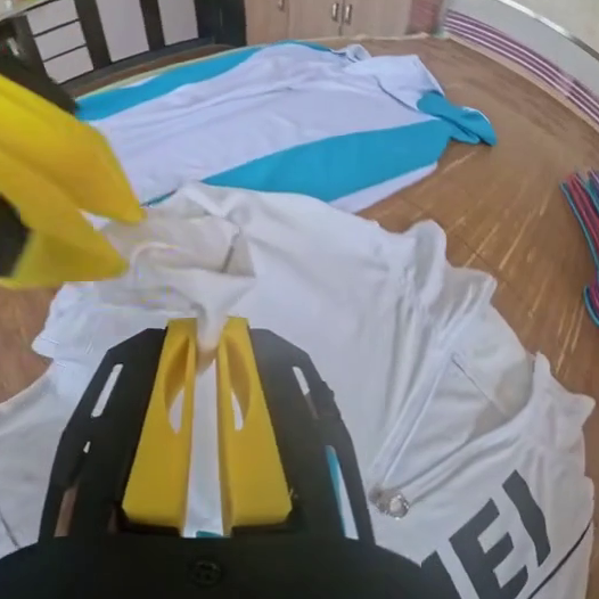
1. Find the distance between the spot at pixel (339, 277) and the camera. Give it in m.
about 0.306 meters
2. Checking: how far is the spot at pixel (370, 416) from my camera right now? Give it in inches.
about 9.4 inches
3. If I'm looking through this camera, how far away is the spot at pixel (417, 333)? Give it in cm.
about 28.3 centimeters
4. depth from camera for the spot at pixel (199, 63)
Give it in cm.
about 65.4 centimeters
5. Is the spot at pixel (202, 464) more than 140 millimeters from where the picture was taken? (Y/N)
Y
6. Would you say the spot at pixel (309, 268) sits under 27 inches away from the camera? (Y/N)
Y
